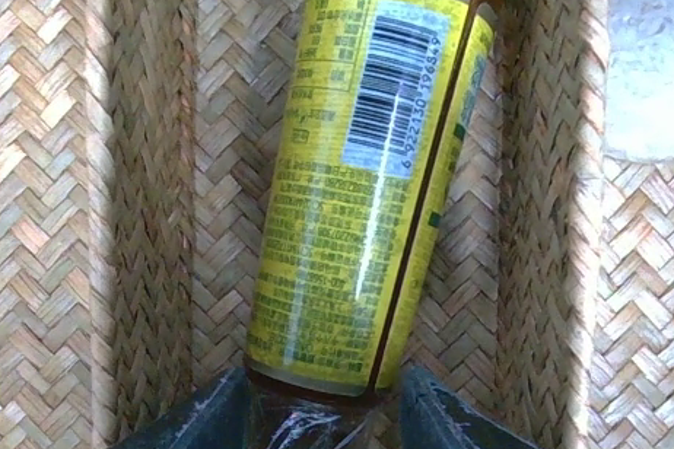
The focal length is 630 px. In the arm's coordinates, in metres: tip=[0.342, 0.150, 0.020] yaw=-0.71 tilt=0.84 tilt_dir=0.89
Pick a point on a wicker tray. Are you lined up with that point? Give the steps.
Wicker tray: at (614, 289)
Spot straight below the gripper: (319, 380)
Offset right in the image ≈ 0.075 m
Offset up in the image ≈ 0.021 m
Image right, in the arm's axes = (cos(yaw), sin(yaw)) = (cos(-0.71), sin(-0.71)) = (0.758, -0.652)
Image up, in the arm's axes = (-sin(yaw), cos(yaw)) = (0.652, 0.758)
Move = offset right · image right + offset up · image up = 0.075 · (0.758, -0.652) + 0.021 · (0.652, 0.758) = (0.071, -0.033) m
New position = tip + move = (0.342, 0.150) + (0.071, -0.033) = (0.413, 0.117) m
Length of the move = √(0.071² + (-0.033)²) = 0.078 m
Lined up (within 0.02 m)? 0.078 ≥ 0.02, so no
